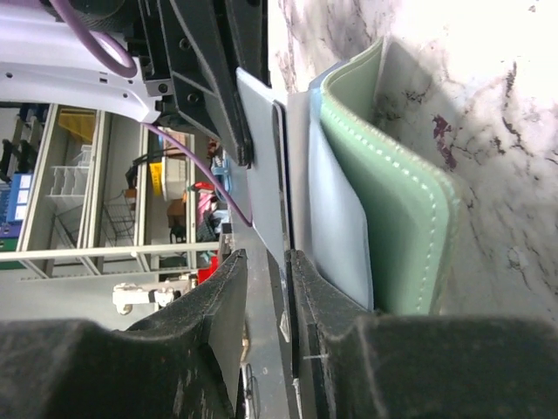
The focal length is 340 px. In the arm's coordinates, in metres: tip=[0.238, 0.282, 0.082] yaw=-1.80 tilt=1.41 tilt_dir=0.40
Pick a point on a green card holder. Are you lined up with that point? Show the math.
Green card holder: pixel (410, 200)
Spot straight below the gripper: (283, 256)
Error right in the picture ≈ 0.062 m
Error up in the picture ≈ 0.019 m
Picture right, in the arm's axes = (cos(yaw), sin(yaw)) = (cos(-1.80), sin(-1.80)) = (-0.227, -0.974)
Picture up, in the arm's axes = (-sin(yaw), cos(yaw)) = (0.974, -0.227)
Move = error right × picture right + error up × picture up = 0.062 × (-0.227, -0.974) + 0.019 × (0.974, -0.227) = (0.004, -0.065) m
New position = tip + move = (0.238, 0.282) + (0.004, -0.065) = (0.242, 0.217) m
Distance to move = √(0.004² + (-0.065)²) = 0.065 m
Lined up (within 0.02 m)? 0.065 ≥ 0.02, so no
